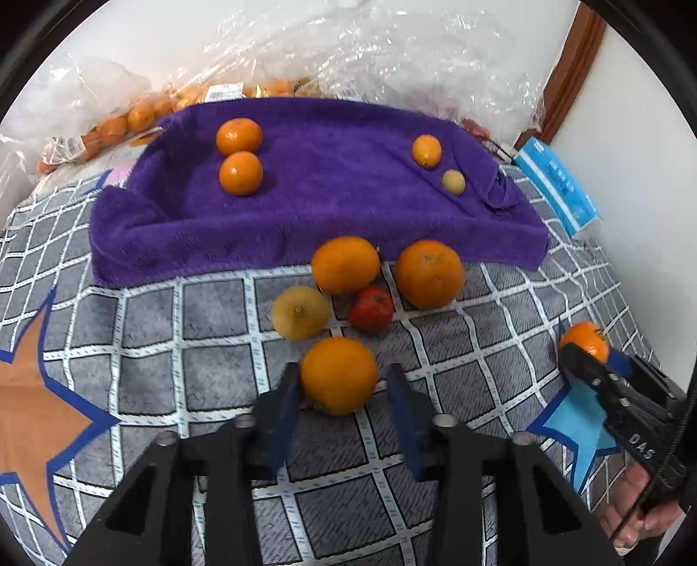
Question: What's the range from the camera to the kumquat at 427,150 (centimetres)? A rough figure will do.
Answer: About 23 cm.

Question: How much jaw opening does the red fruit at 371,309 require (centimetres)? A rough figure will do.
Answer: Looks like 2 cm.

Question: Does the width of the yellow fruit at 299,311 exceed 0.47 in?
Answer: Yes.

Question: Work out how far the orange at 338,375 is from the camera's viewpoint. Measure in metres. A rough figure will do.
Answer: Roughly 0.10 m.

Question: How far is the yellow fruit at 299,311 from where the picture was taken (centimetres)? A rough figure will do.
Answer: Maybe 12 cm.

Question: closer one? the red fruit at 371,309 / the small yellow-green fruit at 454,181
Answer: The red fruit, by the look of it.

